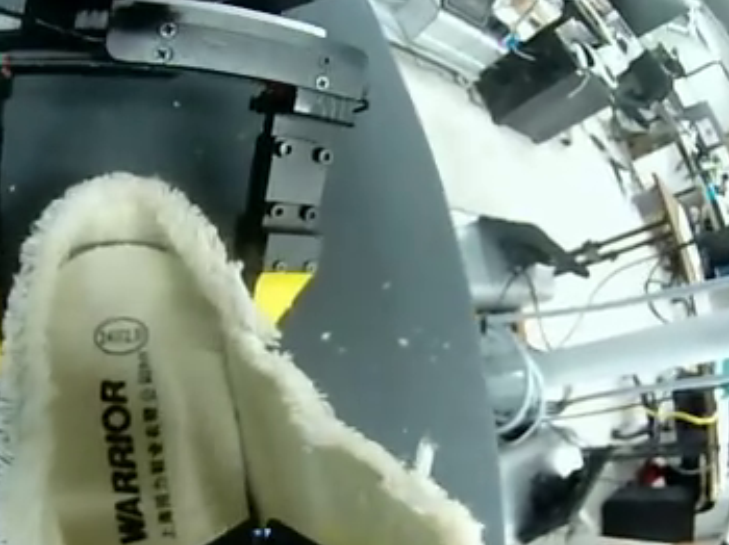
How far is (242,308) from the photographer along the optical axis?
12.8 cm

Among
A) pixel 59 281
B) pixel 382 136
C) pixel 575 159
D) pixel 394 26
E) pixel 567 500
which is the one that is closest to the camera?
pixel 59 281

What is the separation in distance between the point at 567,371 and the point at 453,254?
78.3cm

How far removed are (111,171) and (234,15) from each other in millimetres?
94

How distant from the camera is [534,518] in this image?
0.83 metres

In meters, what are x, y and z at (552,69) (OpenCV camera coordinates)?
(0.881, -0.935, 1.705)

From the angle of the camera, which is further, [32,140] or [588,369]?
[588,369]

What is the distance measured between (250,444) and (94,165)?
12.9 centimetres

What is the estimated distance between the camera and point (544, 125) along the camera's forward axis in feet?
6.83

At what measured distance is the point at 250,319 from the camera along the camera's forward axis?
12.8 cm

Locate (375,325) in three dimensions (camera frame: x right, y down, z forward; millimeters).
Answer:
(6, 25, 213)

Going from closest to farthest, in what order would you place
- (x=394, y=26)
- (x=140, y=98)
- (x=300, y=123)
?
(x=300, y=123) → (x=140, y=98) → (x=394, y=26)

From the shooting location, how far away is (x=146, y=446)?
112 mm

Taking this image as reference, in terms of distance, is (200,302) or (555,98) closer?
(200,302)

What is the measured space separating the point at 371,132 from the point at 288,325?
0.15 meters

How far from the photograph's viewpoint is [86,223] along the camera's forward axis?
4.35 inches

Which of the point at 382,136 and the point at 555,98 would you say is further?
the point at 555,98

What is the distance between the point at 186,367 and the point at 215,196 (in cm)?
8.6

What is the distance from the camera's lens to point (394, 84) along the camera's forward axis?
0.31 metres

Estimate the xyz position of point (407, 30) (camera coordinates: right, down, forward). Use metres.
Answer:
(0.234, -1.026, 1.658)

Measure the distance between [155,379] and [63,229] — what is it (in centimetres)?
5.4

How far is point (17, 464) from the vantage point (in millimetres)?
70

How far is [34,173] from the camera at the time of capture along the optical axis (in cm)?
13.7
